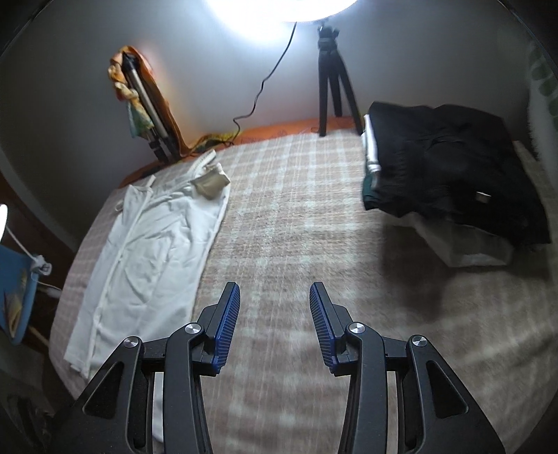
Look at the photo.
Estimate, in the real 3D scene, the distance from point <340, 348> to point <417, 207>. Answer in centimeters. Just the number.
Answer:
13.0
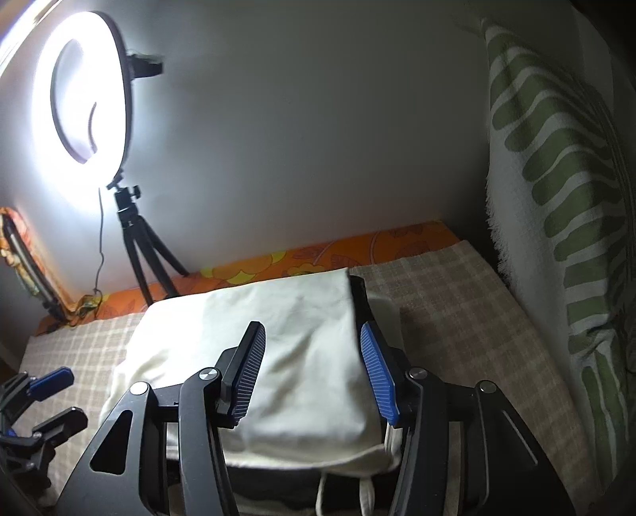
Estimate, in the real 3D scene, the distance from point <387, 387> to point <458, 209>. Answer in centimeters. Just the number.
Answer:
44.4
